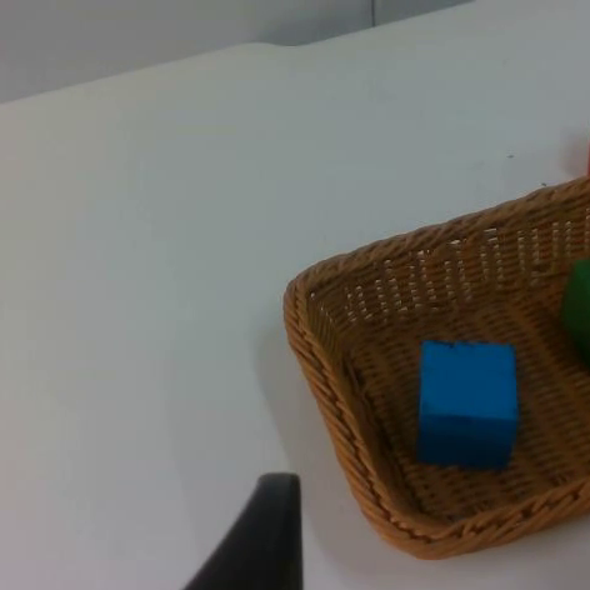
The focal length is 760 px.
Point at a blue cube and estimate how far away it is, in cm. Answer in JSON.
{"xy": [468, 394], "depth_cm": 39.5}
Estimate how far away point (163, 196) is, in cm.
60.8
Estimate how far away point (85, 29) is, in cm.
68.3
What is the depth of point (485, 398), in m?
0.39
